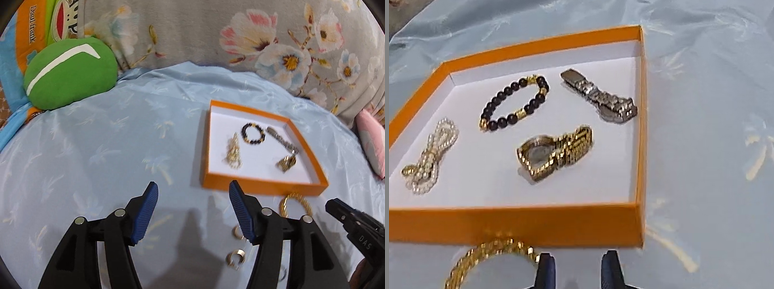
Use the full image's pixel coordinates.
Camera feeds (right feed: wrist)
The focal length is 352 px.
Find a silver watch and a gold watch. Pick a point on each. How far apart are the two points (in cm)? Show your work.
Silver watch: at (601, 95), depth ≈ 25.5 cm
Gold watch: at (555, 152), depth ≈ 21.6 cm
Difference in the image plane ≈ 5.5 cm
Depth difference = 25.5 − 21.6 = 3.9 cm
Total distance = √(difference in the image plane² + depth difference²) = √(5.5² + 3.9²) = 6.7 cm
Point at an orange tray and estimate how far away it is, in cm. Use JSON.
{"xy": [490, 222], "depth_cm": 16.9}
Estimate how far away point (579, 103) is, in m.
0.268
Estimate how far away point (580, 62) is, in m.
0.314
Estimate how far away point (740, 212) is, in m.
0.163
